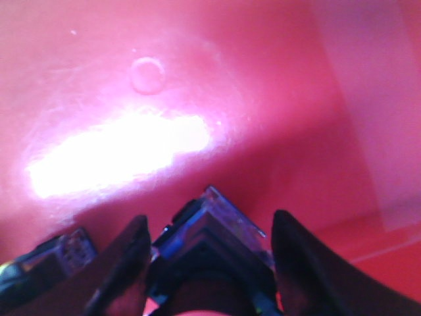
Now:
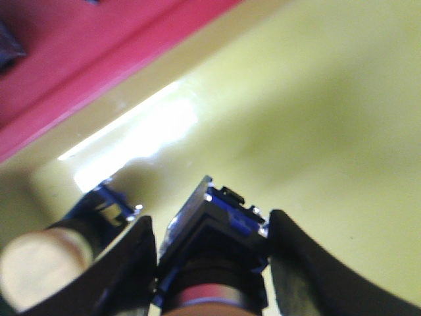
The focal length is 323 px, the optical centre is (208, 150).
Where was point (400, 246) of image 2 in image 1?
out of view
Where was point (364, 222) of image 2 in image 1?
out of view
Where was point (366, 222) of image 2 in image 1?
out of view
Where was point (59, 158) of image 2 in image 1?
out of view
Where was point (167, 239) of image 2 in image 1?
moved
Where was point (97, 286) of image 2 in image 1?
on the gripper
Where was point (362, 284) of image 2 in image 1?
on the gripper
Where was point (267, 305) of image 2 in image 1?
moved
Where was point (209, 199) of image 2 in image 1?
moved
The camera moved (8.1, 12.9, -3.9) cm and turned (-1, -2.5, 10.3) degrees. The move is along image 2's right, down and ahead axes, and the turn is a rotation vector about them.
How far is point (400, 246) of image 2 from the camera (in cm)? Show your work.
Same point in image 1: out of view, so can't triangulate
Depth ≈ 20.4 cm
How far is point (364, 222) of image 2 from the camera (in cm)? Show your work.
Same point in image 1: out of view, so can't triangulate
Depth ≈ 20.3 cm
